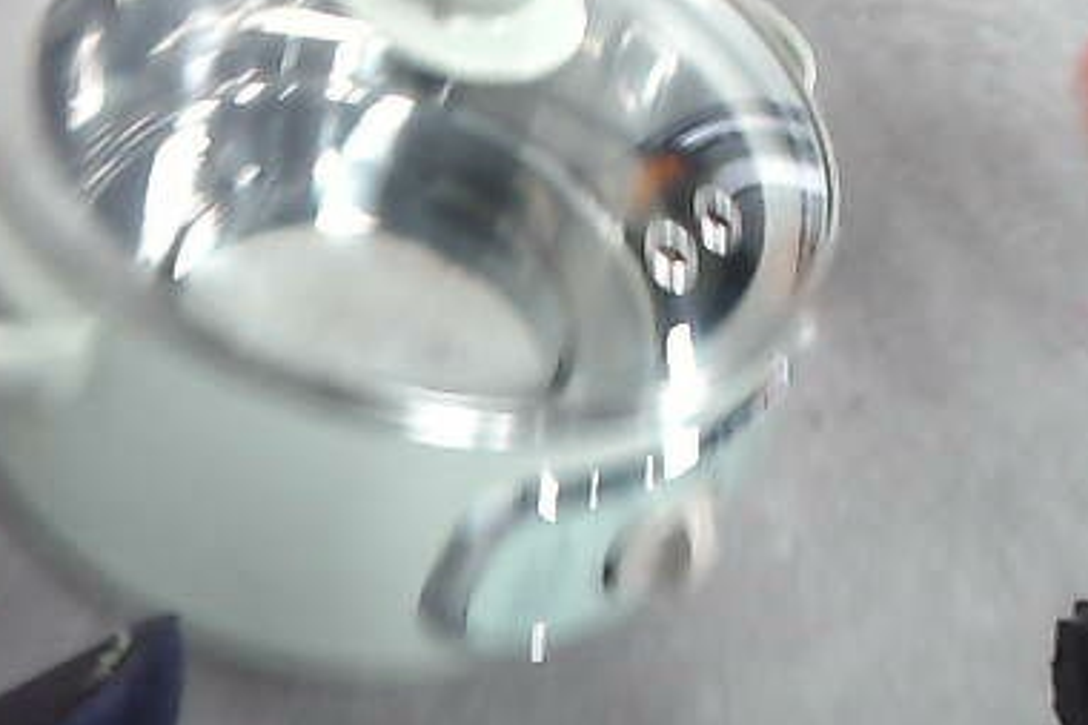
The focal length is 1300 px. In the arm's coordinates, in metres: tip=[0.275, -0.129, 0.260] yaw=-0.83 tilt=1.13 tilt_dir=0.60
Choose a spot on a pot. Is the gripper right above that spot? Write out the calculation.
Pot: pixel (385, 207)
Where the gripper would land: below the image
Gap right in the image ≈ -0.030 m
Gap up in the image ≈ 0.311 m
Image right, in the arm's axes = (cos(yaw), sin(yaw)) = (cos(-0.83), sin(-0.83)) = (0.675, -0.738)
Image up, in the arm's axes = (-sin(yaw), cos(yaw)) = (0.738, 0.675)
Move = gap right · image right + gap up · image up = -0.030 · (0.675, -0.738) + 0.311 · (0.738, 0.675) = (0.209, 0.232) m
Goal = tip + move = (0.275, -0.129) + (0.209, 0.232) = (0.484, 0.103) m
Distance to move = √(0.209² + 0.232²) = 0.312 m
Lined up (within 0.02 m)? 0.312 ≥ 0.02, so no
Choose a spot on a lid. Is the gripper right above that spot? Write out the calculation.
Lid: pixel (339, 98)
Where the gripper would land: below the image
Gap right in the image ≈ -0.053 m
Gap up in the image ≈ 0.310 m
Image right, in the arm's axes = (cos(yaw), sin(yaw)) = (cos(-0.83), sin(-0.83)) = (0.675, -0.738)
Image up, in the arm's axes = (-sin(yaw), cos(yaw)) = (0.738, 0.675)
Move = gap right · image right + gap up · image up = -0.053 · (0.675, -0.738) + 0.310 · (0.738, 0.675) = (0.193, 0.248) m
Goal = tip + move = (0.275, -0.129) + (0.193, 0.248) = (0.468, 0.119) m
Distance to move = √(0.193² + 0.248²) = 0.314 m
Lined up (within 0.02 m)? 0.314 ≥ 0.02, so no
